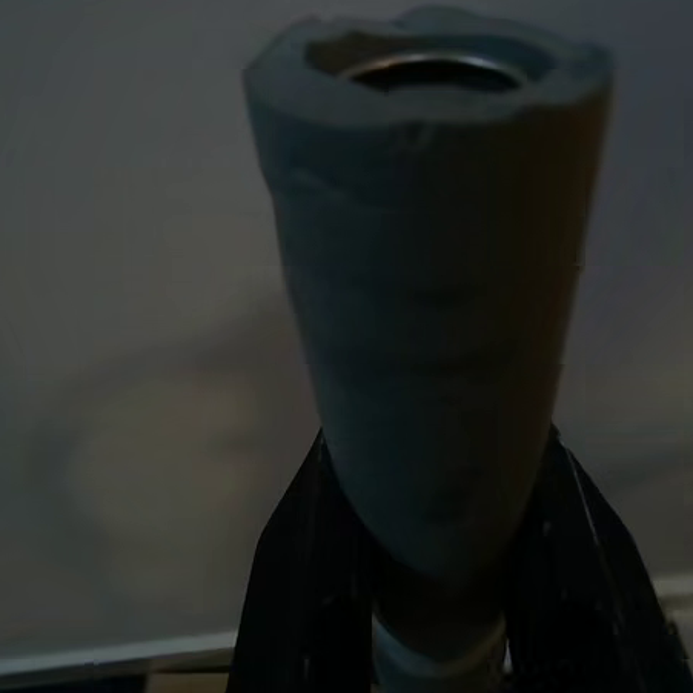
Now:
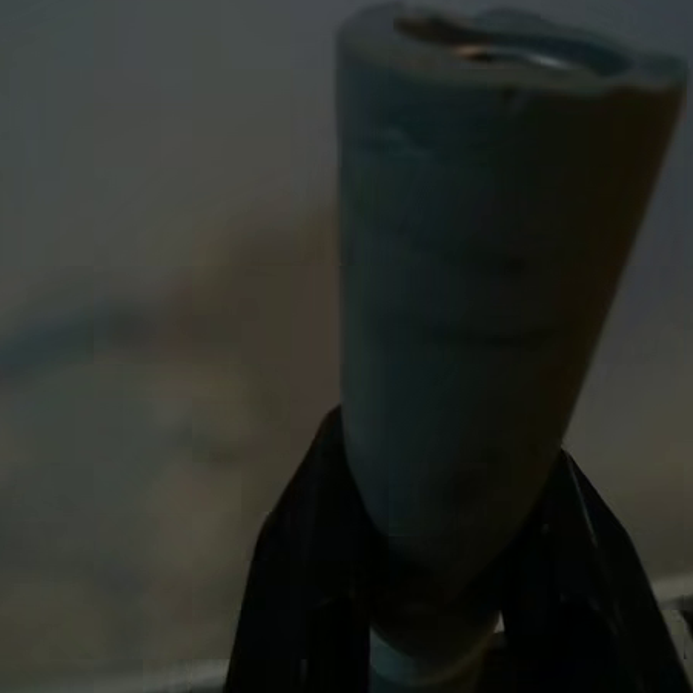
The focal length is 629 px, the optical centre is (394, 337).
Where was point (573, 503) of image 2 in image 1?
on the gripper
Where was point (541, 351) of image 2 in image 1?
on the gripper
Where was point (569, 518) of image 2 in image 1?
on the gripper
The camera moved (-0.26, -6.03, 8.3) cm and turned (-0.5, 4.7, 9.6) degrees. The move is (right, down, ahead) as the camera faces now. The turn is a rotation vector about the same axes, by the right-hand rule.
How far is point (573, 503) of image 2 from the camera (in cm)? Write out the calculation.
In image 1: it moves with the camera, so can't triangulate
Depth by eye ≈ 6.9 cm
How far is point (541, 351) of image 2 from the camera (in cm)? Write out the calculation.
In image 1: it moves with the camera, so can't triangulate
Depth by eye ≈ 5.7 cm
